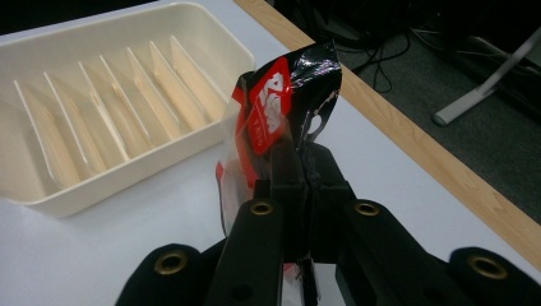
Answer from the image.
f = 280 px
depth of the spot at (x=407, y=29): 172 centimeters
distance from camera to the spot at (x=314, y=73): 10 centimeters
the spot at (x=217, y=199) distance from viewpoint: 28 centimeters
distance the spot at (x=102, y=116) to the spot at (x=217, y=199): 17 centimeters
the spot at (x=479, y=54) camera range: 158 centimeters
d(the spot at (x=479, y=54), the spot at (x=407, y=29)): 42 centimeters
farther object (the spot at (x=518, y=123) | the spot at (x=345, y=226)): the spot at (x=518, y=123)
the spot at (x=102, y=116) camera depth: 31 centimeters
